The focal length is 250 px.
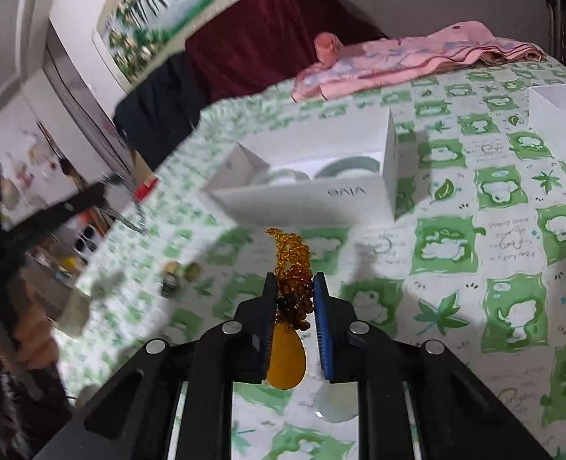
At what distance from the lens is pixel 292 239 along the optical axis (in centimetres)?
13.6

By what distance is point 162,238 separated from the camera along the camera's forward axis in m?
0.32

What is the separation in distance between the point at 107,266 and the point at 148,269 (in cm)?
17.3

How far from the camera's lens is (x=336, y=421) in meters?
0.10

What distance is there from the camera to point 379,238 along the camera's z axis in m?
0.16

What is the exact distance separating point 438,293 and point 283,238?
0.10 m

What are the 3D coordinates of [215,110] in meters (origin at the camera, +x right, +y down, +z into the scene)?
(-0.219, -0.376, 0.697)

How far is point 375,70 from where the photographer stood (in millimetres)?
337

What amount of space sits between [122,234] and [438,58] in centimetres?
66.8

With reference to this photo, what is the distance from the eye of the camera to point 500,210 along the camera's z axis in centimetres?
11.9

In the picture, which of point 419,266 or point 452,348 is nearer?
point 452,348

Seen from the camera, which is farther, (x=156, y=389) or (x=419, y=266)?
(x=419, y=266)

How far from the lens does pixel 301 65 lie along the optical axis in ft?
1.70

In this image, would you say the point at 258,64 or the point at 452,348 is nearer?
the point at 452,348

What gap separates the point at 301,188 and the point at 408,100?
0.22 m

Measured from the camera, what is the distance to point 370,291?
0.460 ft

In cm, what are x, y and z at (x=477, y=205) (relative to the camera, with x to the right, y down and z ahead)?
(13.5, -1.6, 13.2)
